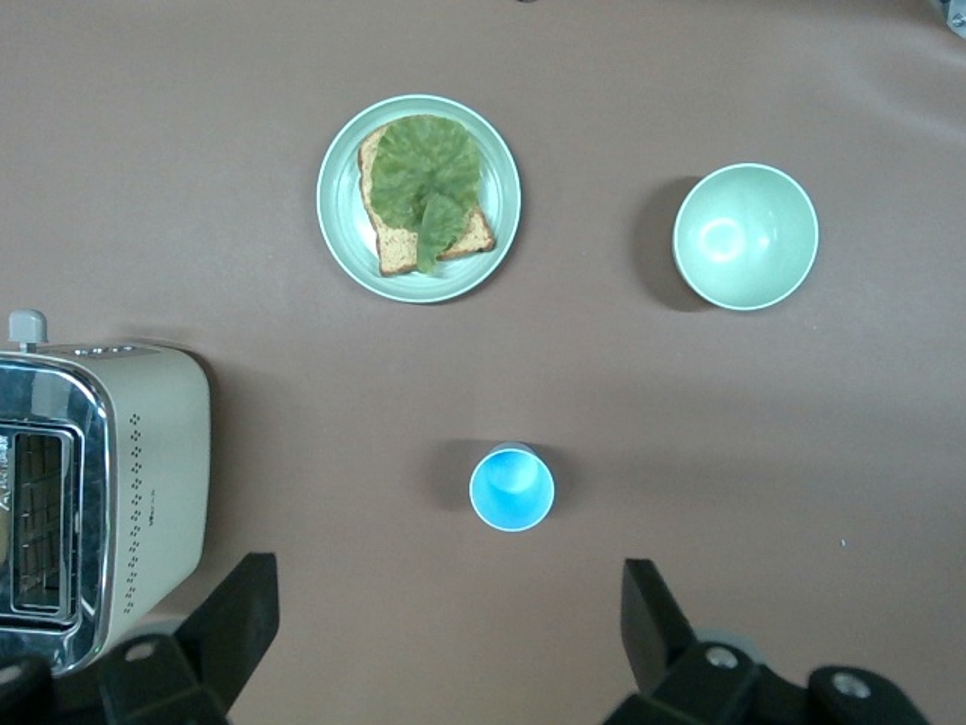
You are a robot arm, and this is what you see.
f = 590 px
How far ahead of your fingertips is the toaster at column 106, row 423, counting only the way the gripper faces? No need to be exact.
27 cm.

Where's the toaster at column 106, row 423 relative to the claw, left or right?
Left.

